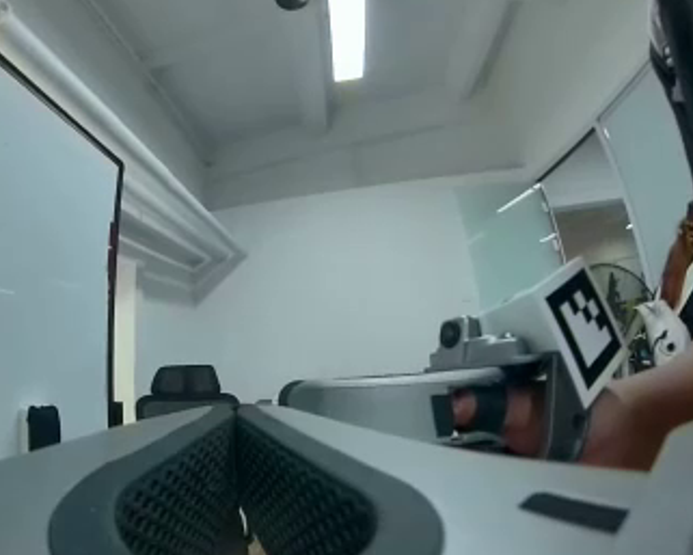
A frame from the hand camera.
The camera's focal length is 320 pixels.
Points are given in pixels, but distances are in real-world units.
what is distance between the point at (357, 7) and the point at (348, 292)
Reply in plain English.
It's about 7 feet.
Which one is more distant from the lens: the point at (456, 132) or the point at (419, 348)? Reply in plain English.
The point at (456, 132) is the more distant one.
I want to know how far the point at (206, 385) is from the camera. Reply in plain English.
Around 5 feet.
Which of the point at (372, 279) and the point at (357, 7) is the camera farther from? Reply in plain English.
The farther one is the point at (372, 279).
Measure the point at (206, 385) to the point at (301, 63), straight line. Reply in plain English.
~8 feet
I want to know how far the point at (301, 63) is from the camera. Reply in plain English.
It's 8 feet away.
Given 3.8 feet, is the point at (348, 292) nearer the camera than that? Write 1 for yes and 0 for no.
0
